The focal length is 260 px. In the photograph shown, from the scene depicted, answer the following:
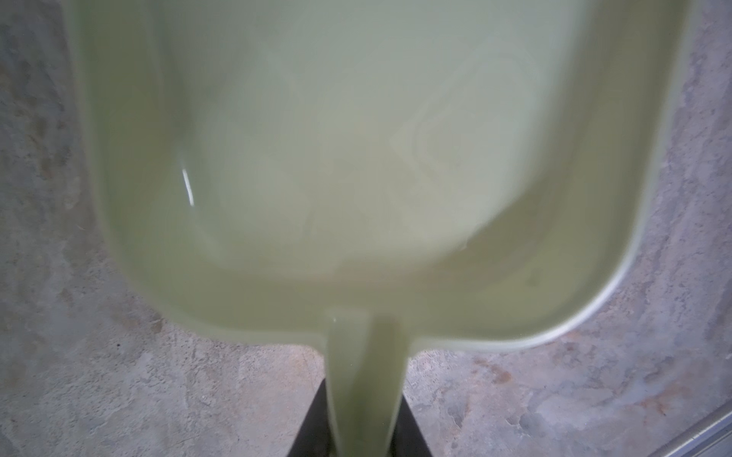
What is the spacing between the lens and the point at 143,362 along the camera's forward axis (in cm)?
15.5

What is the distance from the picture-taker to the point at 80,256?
13.8 cm

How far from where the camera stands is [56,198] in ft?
0.428

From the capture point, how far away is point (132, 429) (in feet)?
0.543

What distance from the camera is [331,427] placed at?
0.071 meters

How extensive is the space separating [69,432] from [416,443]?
231 mm

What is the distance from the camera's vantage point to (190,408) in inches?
6.45

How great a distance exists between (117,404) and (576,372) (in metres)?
0.301

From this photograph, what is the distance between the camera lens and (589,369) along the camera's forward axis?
172 millimetres

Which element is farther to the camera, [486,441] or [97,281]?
[486,441]

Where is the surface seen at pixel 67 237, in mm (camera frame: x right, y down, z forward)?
(-152, -3, 135)

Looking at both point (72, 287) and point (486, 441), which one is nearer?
point (72, 287)

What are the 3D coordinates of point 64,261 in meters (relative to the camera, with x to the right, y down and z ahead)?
(-0.157, 0.009, 0.138)

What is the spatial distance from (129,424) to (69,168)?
150mm

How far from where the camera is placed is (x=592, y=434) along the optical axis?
186 millimetres

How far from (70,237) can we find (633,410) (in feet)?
1.223

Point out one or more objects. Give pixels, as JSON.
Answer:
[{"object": "green dustpan", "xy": [357, 138]}]
